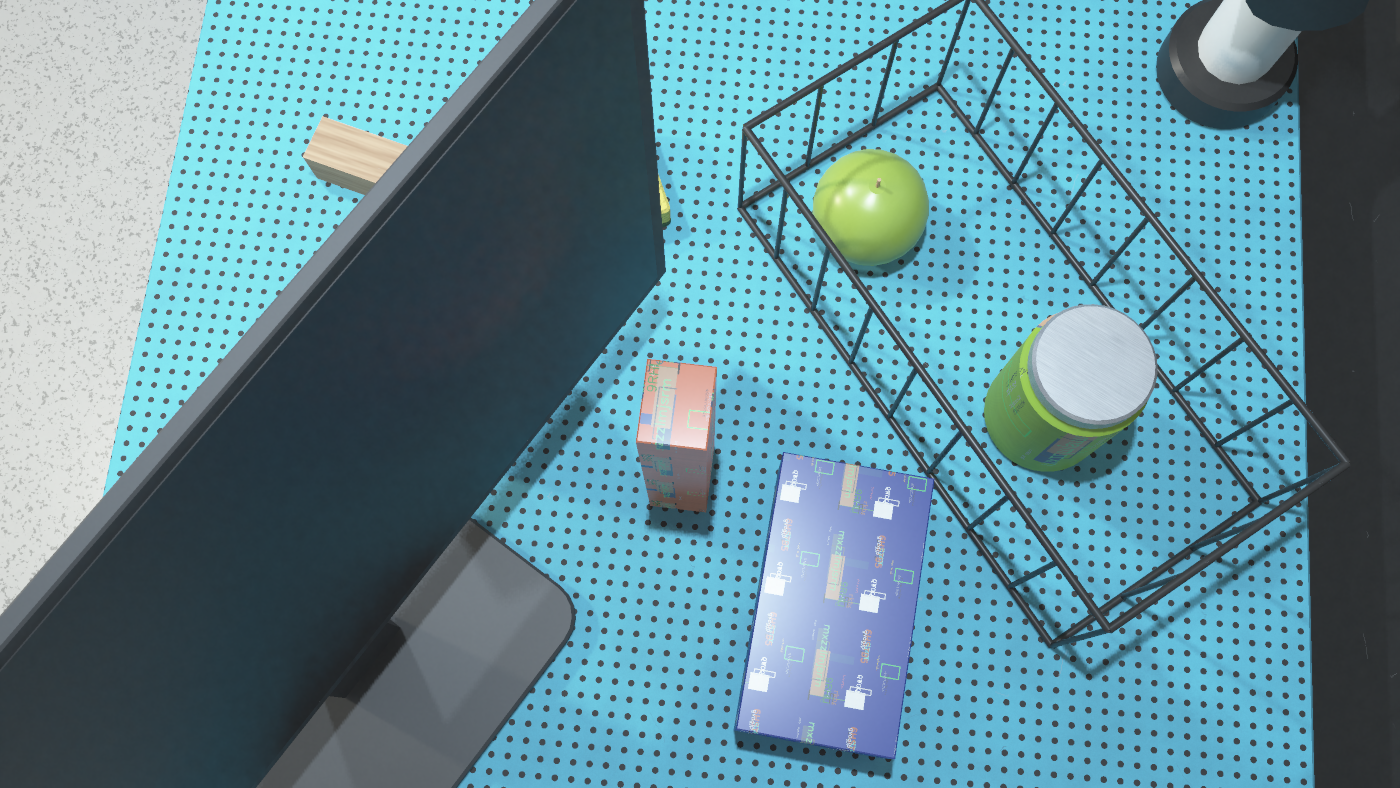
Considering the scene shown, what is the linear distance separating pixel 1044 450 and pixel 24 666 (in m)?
0.60

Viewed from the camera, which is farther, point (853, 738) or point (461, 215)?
point (853, 738)

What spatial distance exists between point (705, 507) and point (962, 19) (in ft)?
1.18

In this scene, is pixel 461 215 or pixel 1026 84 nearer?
pixel 461 215

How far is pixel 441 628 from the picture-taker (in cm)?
85.5

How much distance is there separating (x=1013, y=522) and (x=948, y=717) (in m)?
0.14

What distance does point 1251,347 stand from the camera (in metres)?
0.78

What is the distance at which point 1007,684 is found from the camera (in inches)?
33.64

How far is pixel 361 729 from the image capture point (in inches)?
33.02

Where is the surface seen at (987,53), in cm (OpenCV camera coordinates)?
(20.9, -24.8, 96.9)

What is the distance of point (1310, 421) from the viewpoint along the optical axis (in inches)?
30.12

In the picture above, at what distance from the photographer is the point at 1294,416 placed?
0.90m

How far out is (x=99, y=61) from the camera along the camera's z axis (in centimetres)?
184.9

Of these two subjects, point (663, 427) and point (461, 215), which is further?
point (663, 427)

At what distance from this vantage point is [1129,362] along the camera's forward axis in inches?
30.47

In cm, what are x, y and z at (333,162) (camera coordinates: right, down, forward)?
(-25.1, -15.8, 91.0)

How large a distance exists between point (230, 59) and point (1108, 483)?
691mm
